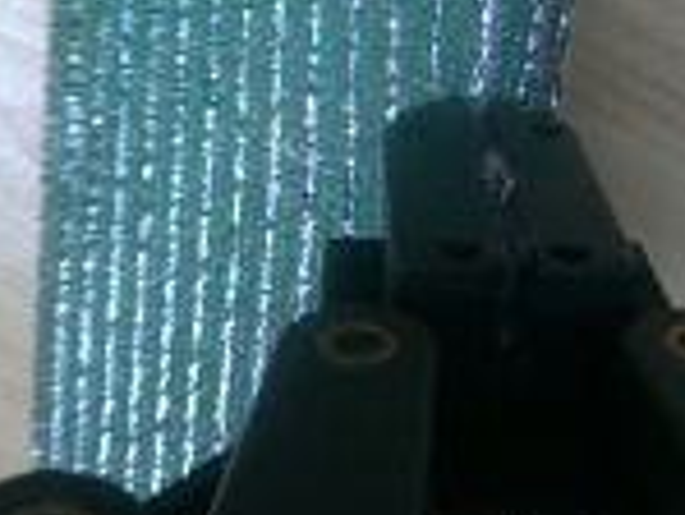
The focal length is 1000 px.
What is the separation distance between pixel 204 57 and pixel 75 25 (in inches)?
1.04

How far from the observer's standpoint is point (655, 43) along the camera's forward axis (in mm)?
152

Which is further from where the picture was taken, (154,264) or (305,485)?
(154,264)

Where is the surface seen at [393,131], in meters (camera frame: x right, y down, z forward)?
(0.006, -0.014, 0.107)

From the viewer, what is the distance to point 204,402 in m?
0.158

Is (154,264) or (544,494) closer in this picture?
(544,494)

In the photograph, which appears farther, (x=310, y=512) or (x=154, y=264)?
(x=154, y=264)

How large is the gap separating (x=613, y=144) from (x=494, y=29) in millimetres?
51

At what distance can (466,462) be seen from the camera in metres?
0.083

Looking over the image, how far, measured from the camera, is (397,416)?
6.7 cm

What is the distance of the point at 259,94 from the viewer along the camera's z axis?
13.8cm

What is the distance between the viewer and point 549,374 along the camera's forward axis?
0.081m

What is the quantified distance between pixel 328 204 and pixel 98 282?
48 mm

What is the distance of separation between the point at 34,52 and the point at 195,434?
68 millimetres

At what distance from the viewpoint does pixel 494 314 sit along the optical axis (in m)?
0.081

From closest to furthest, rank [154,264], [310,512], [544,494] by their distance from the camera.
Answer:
[310,512] → [544,494] → [154,264]

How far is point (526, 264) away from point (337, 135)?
5.6cm

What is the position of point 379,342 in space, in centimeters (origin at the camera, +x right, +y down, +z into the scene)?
(0.3, 0.6, 7.5)

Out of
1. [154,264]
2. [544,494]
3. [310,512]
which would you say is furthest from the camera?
[154,264]

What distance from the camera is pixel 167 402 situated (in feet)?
0.532

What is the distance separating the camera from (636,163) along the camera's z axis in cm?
15.7

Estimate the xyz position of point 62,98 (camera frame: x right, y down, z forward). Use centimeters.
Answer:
(-4.5, -2.6, 16.0)

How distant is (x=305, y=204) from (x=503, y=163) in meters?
0.047
